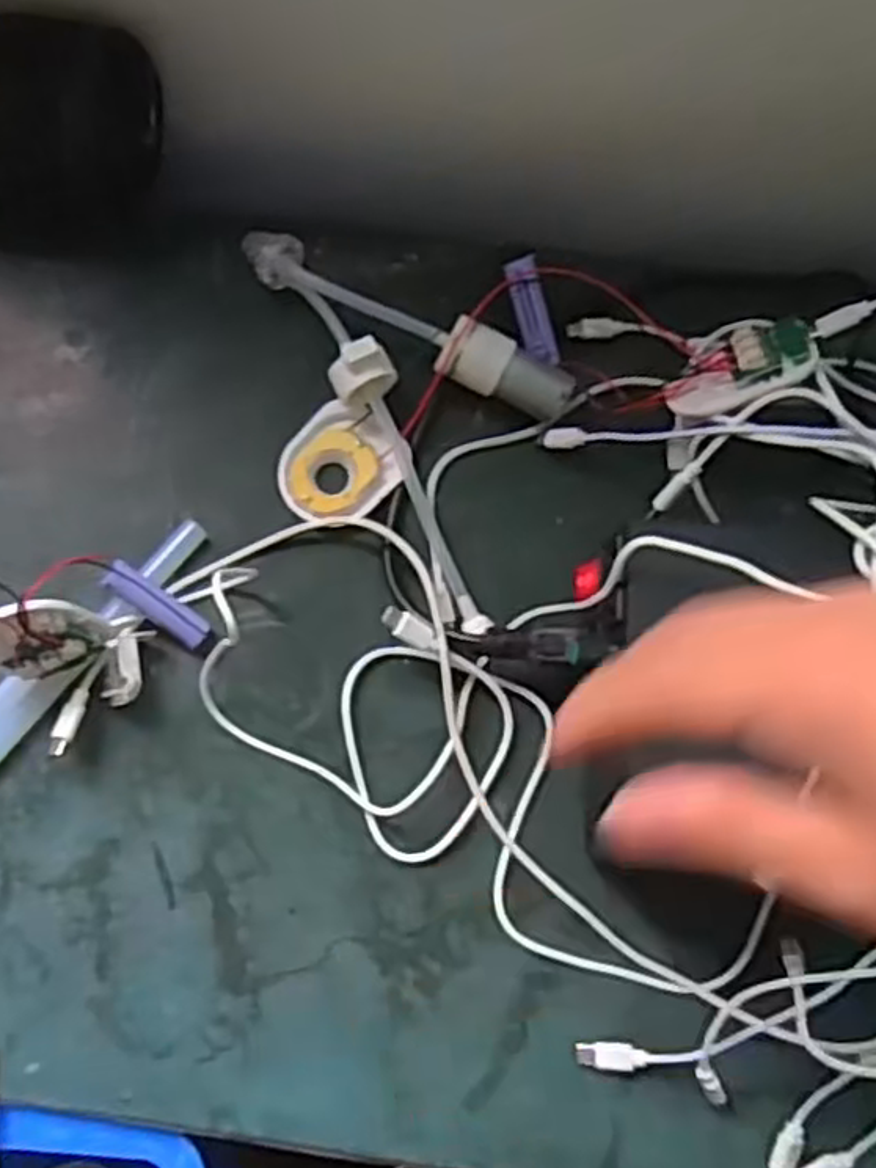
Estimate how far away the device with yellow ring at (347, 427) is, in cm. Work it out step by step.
Edge pixels: (349, 341), (348, 520)
True size ≈ 7.9 cm
Size in pixels = √((349 - 348)² + (520 - 341)²) = 179 px
Focal length ≈ 990 px
Depth = focal length × true size / size in pixels = 990 × 7.9 / 179 = 43.7 cm
